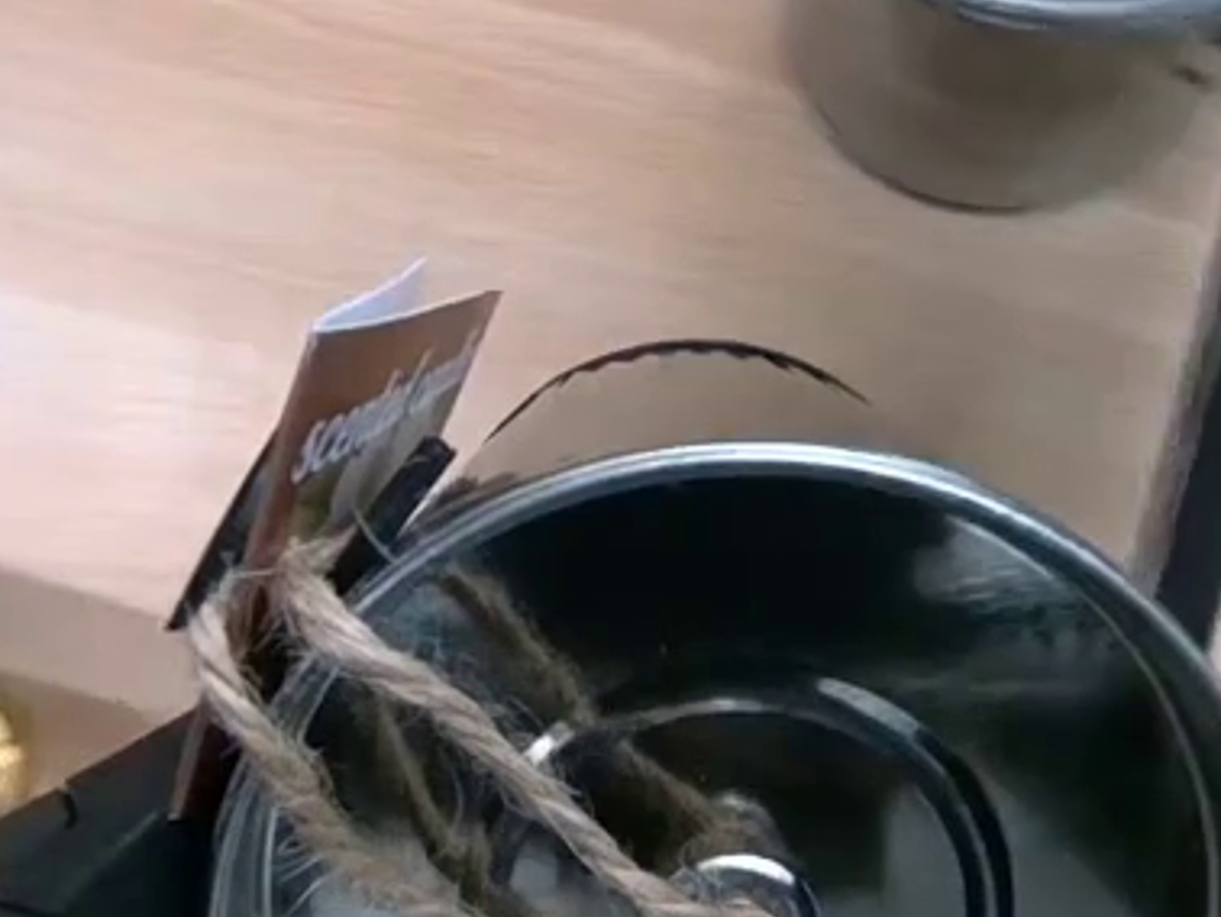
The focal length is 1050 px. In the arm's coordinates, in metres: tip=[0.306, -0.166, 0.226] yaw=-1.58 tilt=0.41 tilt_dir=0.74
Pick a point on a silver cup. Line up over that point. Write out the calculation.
Silver cup: pixel (738, 773)
Going straight down, the gripper lands at: (732, 694)
Error right in the picture: about 0.007 m
Error up in the picture: about 0.001 m
Picture right, in the arm's axes = (cos(yaw), sin(yaw)) = (cos(-1.58), sin(-1.58)) = (-0.009, -1.000)
Picture up, in the arm's axes = (-sin(yaw), cos(yaw)) = (1.000, -0.009)
Move = error right * picture right + error up * picture up = 0.007 * (-0.009, -1.000) + 0.001 * (1.000, -0.009) = (0.001, -0.007) m
Goal = tip + move = (0.306, -0.166) + (0.001, -0.007) = (0.307, -0.173) m
Distance to move = sqrt(0.001^2 + (-0.007)^2) = 0.007 m
Lined up already (within 0.02 m)? 0.007 < 0.02, so yes
